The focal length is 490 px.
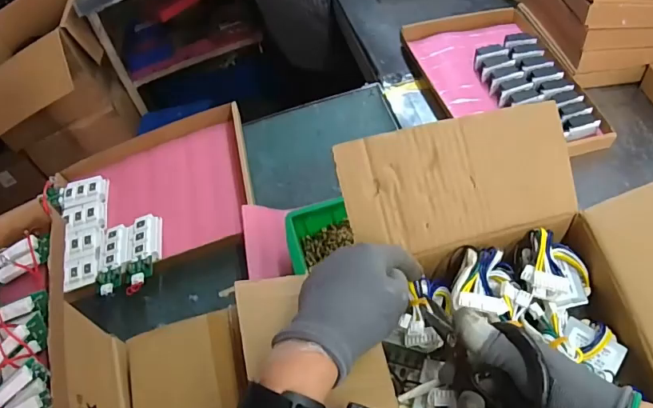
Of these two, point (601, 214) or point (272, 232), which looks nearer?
point (601, 214)

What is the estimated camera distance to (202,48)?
6.038ft

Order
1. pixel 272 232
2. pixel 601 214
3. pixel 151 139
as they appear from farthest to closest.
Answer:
1. pixel 151 139
2. pixel 272 232
3. pixel 601 214

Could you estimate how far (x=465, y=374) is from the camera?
36.6 centimetres

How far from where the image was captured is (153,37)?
6.078ft

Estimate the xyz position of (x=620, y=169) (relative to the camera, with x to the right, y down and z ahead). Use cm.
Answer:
(58.9, -9.4, 87.3)

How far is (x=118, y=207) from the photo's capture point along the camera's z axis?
0.899 metres

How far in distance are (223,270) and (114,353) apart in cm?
35.0

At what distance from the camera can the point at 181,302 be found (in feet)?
2.565

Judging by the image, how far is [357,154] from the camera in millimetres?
453

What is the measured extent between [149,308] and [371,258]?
1.797 ft

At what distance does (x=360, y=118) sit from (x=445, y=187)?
51.4cm

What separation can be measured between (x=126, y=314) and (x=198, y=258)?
0.162 m

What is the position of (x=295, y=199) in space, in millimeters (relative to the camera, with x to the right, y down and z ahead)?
(-53, -9, 845)

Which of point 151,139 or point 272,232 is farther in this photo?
point 151,139

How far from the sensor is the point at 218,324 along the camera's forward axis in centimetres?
44.1

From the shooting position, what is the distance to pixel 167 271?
0.808 m

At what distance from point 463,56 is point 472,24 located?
0.112 m

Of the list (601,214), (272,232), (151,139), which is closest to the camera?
(601,214)

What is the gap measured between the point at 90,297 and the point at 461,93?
0.789 meters

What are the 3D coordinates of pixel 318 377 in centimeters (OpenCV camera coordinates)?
(-0.7, 11.1, 30.3)

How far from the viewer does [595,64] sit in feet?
2.812
